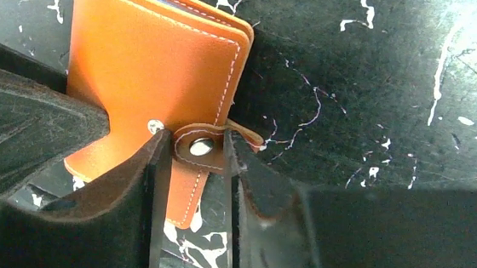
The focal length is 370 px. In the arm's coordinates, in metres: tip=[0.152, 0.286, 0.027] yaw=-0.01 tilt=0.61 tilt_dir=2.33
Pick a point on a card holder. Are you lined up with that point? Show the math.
Card holder: at (160, 48)
Where the gripper would land, going straight down: (195, 137)
Gap right in the image ≈ -0.010 m
Gap up in the image ≈ 0.038 m
Image right, in the arm's axes = (cos(yaw), sin(yaw)) = (cos(-0.01), sin(-0.01)) = (1.000, -0.010)
Image up, in the arm's axes = (-sin(yaw), cos(yaw)) = (0.010, 1.000)
Move = gap right × image right + gap up × image up = -0.010 × (1.000, -0.010) + 0.038 × (0.010, 1.000) = (-0.010, 0.038) m
Goal = tip + move = (0.152, 0.286) + (-0.010, 0.038) = (0.142, 0.324) m
Distance to move = √((-0.010)² + 0.038²) = 0.039 m
Lined up (within 0.02 m)? 0.039 ≥ 0.02, so no
